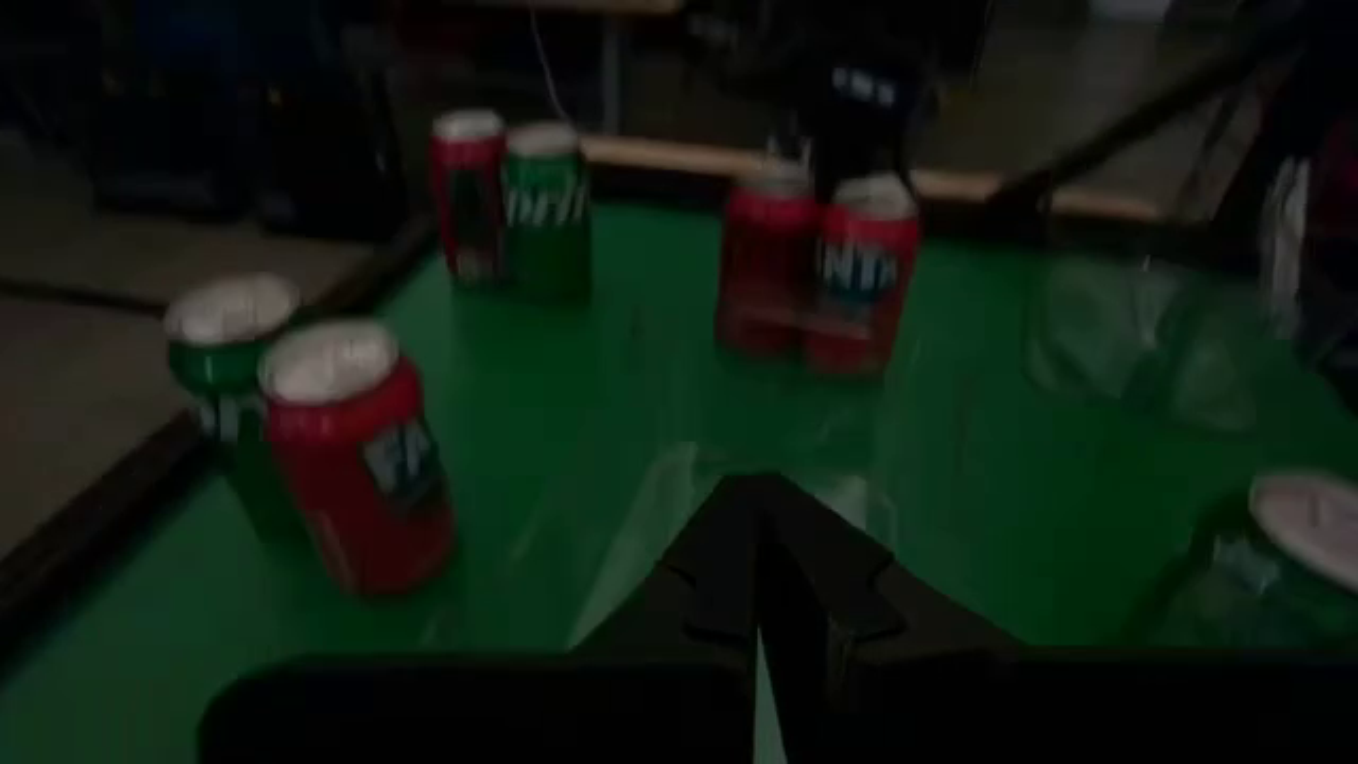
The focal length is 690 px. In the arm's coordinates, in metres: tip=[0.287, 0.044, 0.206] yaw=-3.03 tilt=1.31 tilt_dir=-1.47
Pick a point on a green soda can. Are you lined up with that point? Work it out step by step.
Green soda can: pixel (544, 170)
Where the gripper would land if lowered vertically: below the image
Error right in the image ≈ -0.108 m
Error up in the image ≈ 0.412 m
Image right, in the arm's axes = (cos(yaw), sin(yaw)) = (cos(-3.03), sin(-3.03)) = (-0.994, -0.111)
Image up, in the arm's axes = (-sin(yaw), cos(yaw)) = (0.111, -0.994)
Move = error right · image right + error up · image up = -0.108 · (-0.994, -0.111) + 0.412 · (0.111, -0.994) = (0.153, -0.398) m
New position = tip + move = (0.287, 0.044) + (0.153, -0.398) = (0.440, -0.354) m
Length of the move = √(0.153² + (-0.398)²) = 0.426 m
Lined up (within 0.02 m)? 0.426 ≥ 0.02, so no
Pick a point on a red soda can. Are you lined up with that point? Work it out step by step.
Red soda can: pixel (871, 226)
Where the gripper would land if lowered vertically: below the image
Error right in the image ≈ 0.108 m
Error up in the image ≈ 0.327 m
Image right, in the arm's axes = (cos(yaw), sin(yaw)) = (cos(-3.03), sin(-3.03)) = (-0.994, -0.111)
Image up, in the arm's axes = (-sin(yaw), cos(yaw)) = (0.111, -0.994)
Move = error right · image right + error up · image up = 0.108 · (-0.994, -0.111) + 0.327 · (0.111, -0.994) = (-0.071, -0.337) m
New position = tip + move = (0.287, 0.044) + (-0.071, -0.337) = (0.216, -0.293) m
Length of the move = √((-0.071)² + (-0.337)²) = 0.344 m
Lined up (within 0.02 m)? 0.344 ≥ 0.02, so no
